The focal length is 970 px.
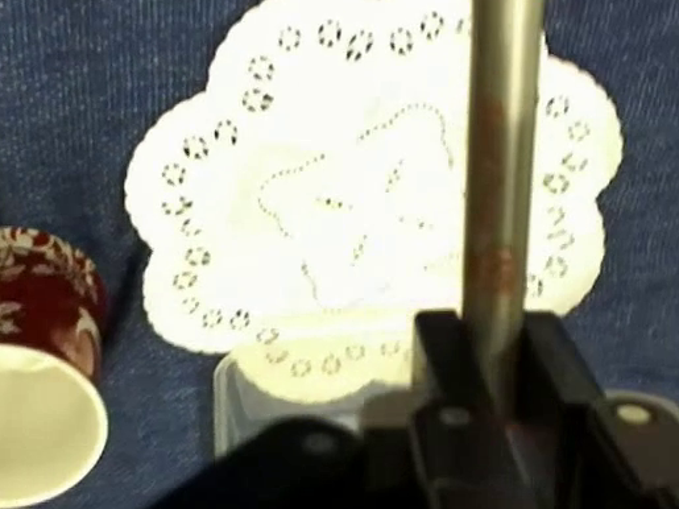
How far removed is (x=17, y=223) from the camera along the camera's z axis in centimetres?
45.0

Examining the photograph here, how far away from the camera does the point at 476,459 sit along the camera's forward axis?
118 millimetres

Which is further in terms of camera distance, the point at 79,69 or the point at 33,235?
the point at 33,235

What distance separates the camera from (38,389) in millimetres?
422

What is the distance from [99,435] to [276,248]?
0.430 feet

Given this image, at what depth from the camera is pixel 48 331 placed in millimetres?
402

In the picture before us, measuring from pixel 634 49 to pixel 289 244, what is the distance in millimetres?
191

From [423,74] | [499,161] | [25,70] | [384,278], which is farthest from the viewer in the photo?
[384,278]

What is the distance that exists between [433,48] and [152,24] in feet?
0.415

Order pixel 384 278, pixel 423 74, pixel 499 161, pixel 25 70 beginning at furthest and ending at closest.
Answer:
pixel 384 278
pixel 423 74
pixel 25 70
pixel 499 161

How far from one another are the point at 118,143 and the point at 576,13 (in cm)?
21.8

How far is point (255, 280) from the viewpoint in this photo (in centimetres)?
49.4

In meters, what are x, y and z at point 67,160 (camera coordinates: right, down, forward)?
(-0.124, -0.043, 0.437)

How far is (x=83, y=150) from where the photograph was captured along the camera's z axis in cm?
43.6

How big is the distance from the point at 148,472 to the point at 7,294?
0.182 m

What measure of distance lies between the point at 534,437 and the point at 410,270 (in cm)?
36.4

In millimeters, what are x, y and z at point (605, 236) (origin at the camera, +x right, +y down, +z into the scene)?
(143, -9, 527)

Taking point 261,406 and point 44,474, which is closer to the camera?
point 44,474

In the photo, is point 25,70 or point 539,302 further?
point 539,302

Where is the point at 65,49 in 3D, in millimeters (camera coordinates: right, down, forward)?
(-117, -87, 409)

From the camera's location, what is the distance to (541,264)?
20.69 inches

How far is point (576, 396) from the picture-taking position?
136 millimetres

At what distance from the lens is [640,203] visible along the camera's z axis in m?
0.520
